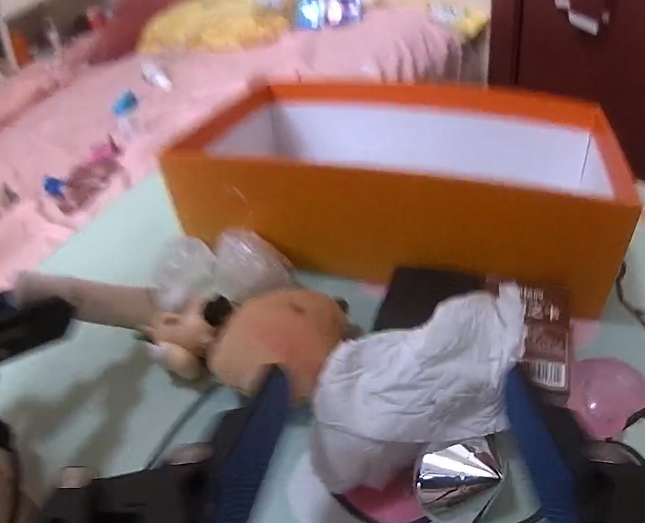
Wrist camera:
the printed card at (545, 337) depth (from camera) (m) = 0.147
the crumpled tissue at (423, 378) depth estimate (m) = 0.119
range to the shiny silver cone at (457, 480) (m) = 0.109
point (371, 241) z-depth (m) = 0.195
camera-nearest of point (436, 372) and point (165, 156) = point (436, 372)
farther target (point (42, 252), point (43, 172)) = point (43, 172)
